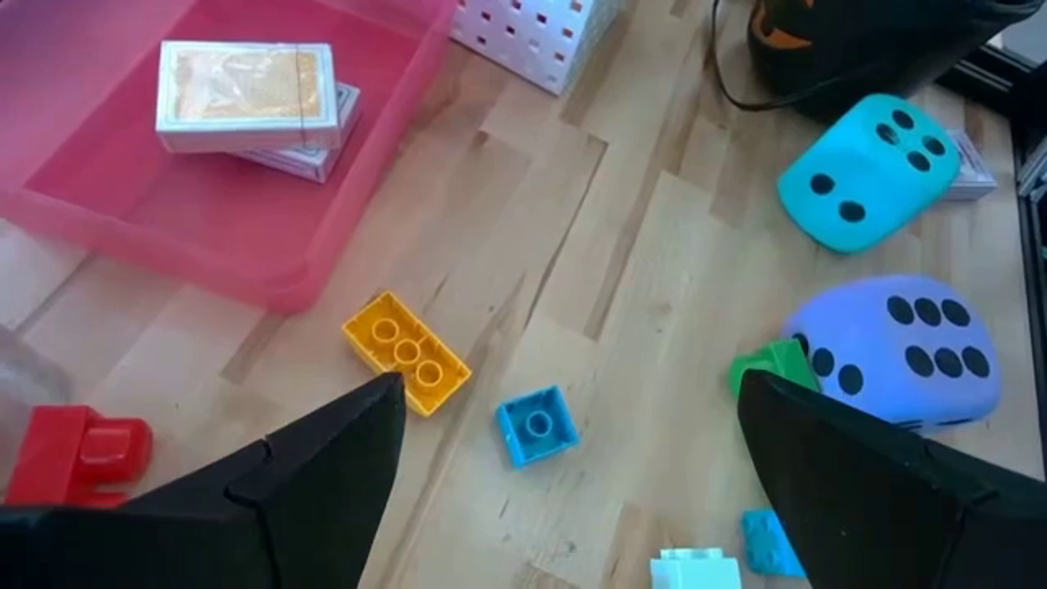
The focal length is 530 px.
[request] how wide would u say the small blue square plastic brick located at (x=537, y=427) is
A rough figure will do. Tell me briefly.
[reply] 36 mm wide.
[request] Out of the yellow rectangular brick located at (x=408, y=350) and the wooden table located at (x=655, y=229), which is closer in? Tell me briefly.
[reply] The yellow rectangular brick.
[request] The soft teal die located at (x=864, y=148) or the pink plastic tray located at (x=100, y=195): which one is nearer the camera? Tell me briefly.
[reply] The pink plastic tray, by the look of it.
